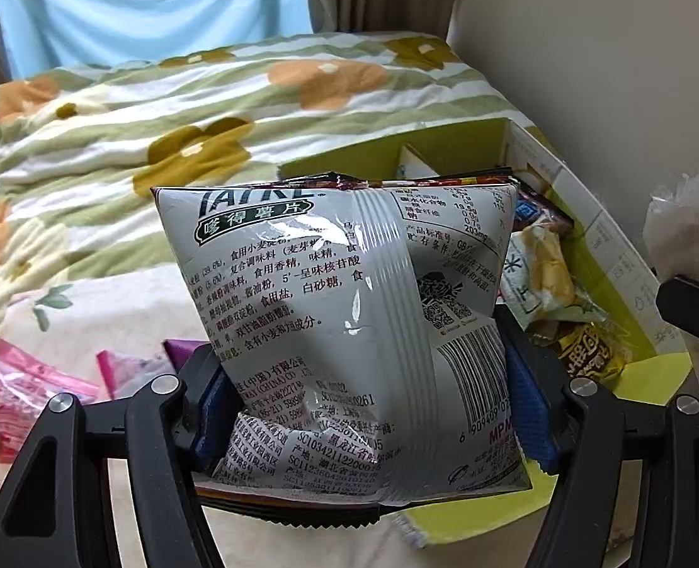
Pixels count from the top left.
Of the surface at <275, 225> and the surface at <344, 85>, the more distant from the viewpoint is the surface at <344, 85>.
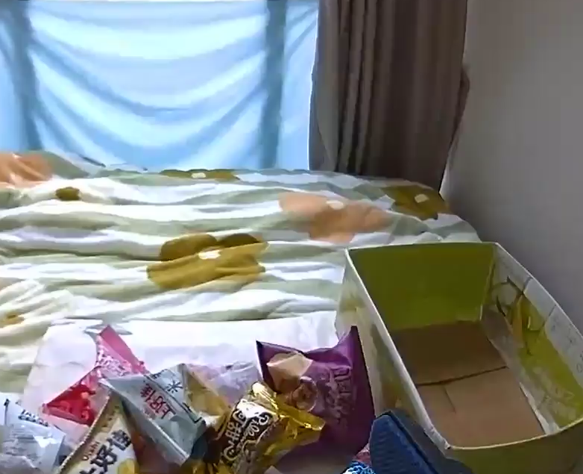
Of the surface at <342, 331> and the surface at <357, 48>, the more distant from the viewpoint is the surface at <357, 48>.
